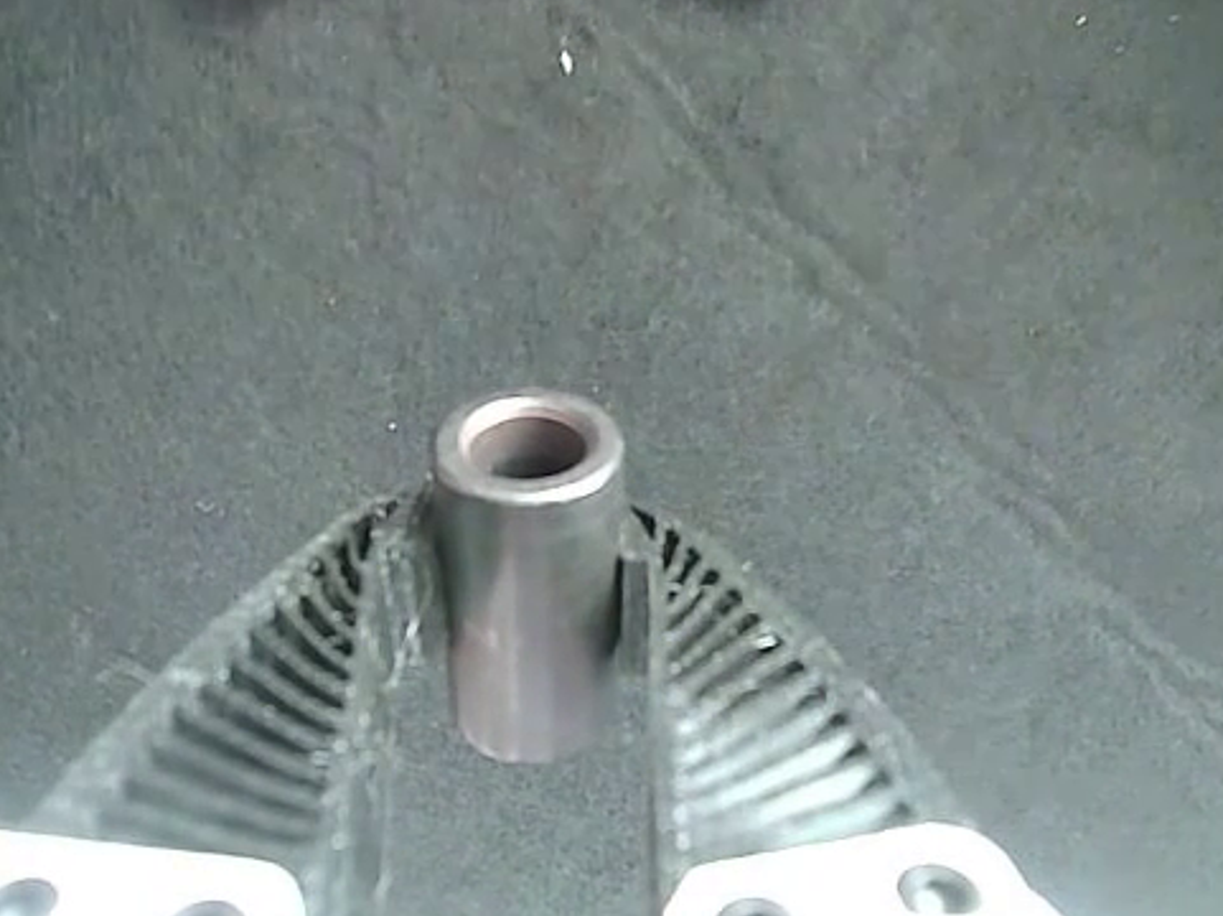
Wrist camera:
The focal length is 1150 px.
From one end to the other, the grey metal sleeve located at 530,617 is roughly 4.1cm.
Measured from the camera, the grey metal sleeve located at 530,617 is 11.7cm away.
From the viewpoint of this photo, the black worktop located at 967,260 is 26.9cm away.
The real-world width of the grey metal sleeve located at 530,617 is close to 1.9cm.
